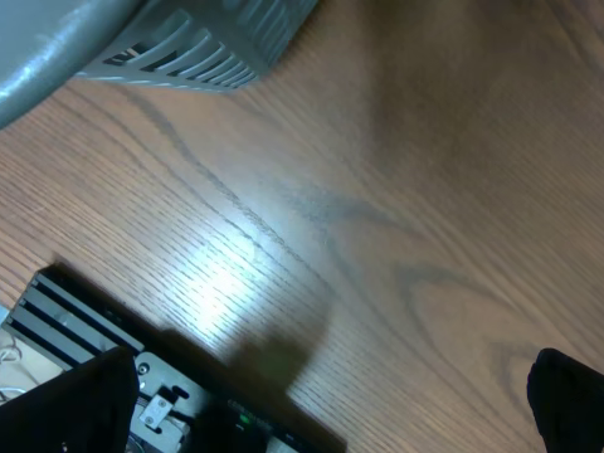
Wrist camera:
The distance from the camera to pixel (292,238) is 340 mm.
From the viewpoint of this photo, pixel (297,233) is 339 mm away.
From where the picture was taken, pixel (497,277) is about 330 mm away.
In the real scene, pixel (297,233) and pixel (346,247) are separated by 42 mm, point to point.
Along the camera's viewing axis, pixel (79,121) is 339 mm out.
